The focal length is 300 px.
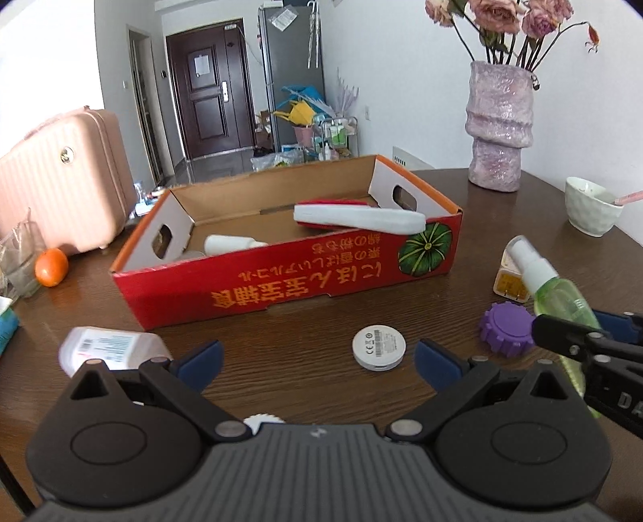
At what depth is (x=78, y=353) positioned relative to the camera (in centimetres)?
15.2

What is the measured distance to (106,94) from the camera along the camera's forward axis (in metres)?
1.810

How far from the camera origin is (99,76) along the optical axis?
5.341 feet

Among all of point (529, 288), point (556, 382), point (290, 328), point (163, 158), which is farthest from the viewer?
point (163, 158)

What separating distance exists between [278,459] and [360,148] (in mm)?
2072

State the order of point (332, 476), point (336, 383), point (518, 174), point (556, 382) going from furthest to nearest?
point (518, 174), point (336, 383), point (556, 382), point (332, 476)

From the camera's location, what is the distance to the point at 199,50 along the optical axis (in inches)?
129.98

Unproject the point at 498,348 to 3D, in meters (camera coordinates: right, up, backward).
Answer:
(0.144, -0.065, -0.205)

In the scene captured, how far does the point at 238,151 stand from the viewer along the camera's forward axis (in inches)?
167.25

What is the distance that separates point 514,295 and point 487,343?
0.226 feet

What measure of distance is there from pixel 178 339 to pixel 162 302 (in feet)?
0.122

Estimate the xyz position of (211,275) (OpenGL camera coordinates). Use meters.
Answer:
(-0.089, -0.006, -0.237)

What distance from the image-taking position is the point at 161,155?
3327mm

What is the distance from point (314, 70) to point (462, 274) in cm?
288.5

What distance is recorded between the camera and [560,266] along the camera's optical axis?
288mm

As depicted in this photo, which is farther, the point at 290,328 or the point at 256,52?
the point at 256,52

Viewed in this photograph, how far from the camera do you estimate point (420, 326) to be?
0.800 feet

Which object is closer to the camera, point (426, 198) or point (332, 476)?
point (332, 476)

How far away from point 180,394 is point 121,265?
0.222 metres

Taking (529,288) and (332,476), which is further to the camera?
(529,288)

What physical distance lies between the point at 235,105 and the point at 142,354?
467.0 centimetres

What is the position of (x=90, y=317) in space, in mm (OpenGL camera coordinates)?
(-277, -59, -281)

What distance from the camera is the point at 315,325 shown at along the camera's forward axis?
25.7 cm
